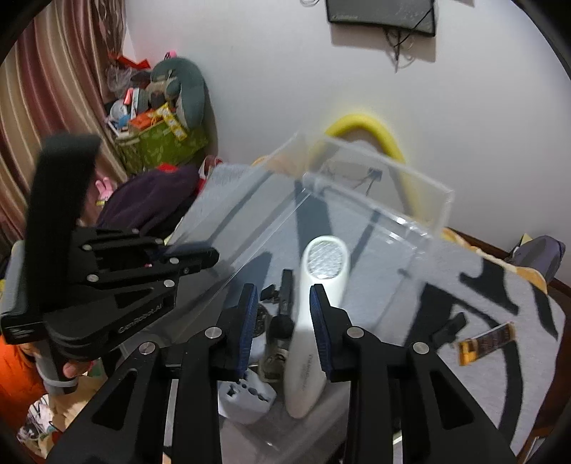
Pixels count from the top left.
[request] Need depth of the surface at (x=220, y=225) from the camera. Report lengths in cm. Roughly is fine.
[reply] 25 centimeters.
[request] Need depth of the surface at (x=427, y=282) from the camera. Report lengths in cm. Roughly is fine.
[reply] 17 centimeters.
[request] Need depth of the surface at (x=218, y=146) from the camera. Report lengths in cm. Roughly is fine.
[reply] 140 centimeters.
[request] Need depth of the surface at (x=460, y=204) from the camera. Report lengths in cm. Roughly is fine.
[reply] 81 centimeters.
[request] Need depth of the surface at (x=128, y=123) from the camera. Report lengths in cm. Roughly is fine.
[reply] 92 centimeters.
[request] Need depth of the surface at (x=237, y=64) from the camera. Report lengths in cm. Roughly is fine.
[reply] 86 centimeters.
[request] I need the actual distance from the surface at (x=427, y=282) to the surface at (x=218, y=146), not the on-screen one. Report lengths in cm. Roughly is fine.
[reply] 151 centimeters.
[request] How far is the surface at (x=147, y=203) from where the picture was taken, in cm? Roughly is fine.
[reply] 40 centimeters.
